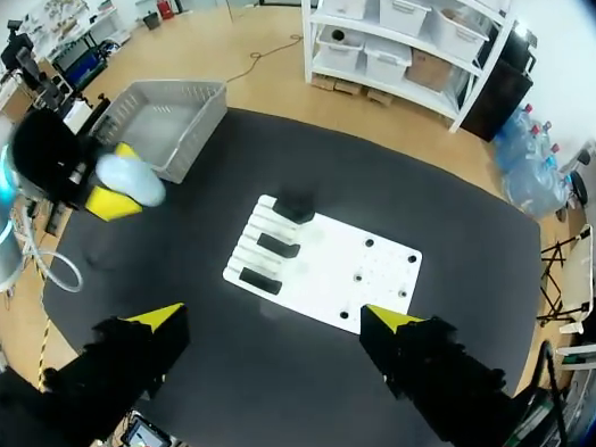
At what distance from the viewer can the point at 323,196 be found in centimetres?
41.5

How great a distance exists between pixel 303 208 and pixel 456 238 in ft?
0.967

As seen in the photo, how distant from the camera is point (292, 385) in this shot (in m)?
0.307

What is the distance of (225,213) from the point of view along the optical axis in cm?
40.7

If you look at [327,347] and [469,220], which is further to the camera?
[469,220]

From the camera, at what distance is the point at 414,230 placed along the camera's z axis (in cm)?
38.8

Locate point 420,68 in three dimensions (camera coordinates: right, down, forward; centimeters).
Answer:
(84.9, -104.6, 123.0)

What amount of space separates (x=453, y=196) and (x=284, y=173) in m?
0.339

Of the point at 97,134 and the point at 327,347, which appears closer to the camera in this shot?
the point at 97,134

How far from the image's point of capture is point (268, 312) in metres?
0.349

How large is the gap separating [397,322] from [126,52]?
4.049m

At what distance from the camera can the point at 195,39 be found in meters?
1.983

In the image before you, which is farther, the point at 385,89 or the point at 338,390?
the point at 385,89

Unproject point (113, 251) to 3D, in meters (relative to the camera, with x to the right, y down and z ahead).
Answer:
(-0.373, 0.058, 0.381)

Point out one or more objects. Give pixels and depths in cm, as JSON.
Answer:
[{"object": "table", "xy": [197, 370], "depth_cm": 31.2}, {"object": "board", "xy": [372, 272], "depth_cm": 36.2}]

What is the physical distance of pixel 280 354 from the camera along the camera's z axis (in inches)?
12.81

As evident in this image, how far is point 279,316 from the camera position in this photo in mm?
346

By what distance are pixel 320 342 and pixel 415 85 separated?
1.738 m
